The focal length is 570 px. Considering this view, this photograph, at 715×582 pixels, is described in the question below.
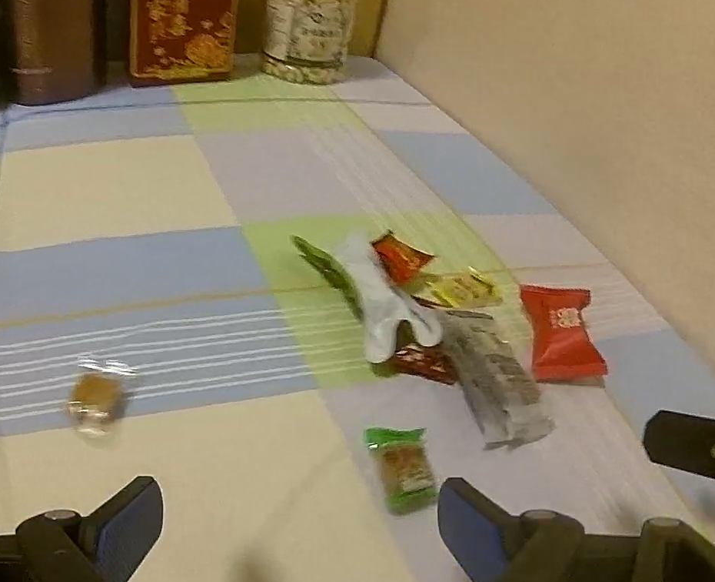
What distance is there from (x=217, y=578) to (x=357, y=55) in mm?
688

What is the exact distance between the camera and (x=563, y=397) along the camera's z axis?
32.4 cm

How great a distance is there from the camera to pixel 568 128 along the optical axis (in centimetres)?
48.8

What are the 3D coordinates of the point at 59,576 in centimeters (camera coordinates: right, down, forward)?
(-4.3, 4.1, 6.8)

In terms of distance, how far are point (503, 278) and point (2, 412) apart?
33.0 cm

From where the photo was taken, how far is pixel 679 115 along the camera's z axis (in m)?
0.381

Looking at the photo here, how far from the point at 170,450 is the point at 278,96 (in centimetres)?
42.8

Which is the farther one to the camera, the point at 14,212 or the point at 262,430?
the point at 14,212

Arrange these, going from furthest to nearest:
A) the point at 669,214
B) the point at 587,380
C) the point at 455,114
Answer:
the point at 455,114 → the point at 669,214 → the point at 587,380

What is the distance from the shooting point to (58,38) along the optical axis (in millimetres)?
458

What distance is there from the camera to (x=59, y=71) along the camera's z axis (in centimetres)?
47.6

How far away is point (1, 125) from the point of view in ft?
1.479

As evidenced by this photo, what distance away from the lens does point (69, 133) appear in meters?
0.450

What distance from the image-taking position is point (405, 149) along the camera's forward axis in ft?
1.746

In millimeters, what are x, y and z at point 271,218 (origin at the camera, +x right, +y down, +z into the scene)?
(-60, -52, 402)

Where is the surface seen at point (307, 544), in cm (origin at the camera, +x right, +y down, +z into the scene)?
(-2.0, 10.5, 22.3)

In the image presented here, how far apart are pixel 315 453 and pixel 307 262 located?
0.475ft

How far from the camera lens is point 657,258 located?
1.385 feet

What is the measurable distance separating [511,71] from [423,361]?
0.366 metres

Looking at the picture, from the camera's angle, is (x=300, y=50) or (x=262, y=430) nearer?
(x=262, y=430)

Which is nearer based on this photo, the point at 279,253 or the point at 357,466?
the point at 357,466

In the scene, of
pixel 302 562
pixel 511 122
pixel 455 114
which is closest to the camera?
pixel 302 562

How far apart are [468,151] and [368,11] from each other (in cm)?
28.2
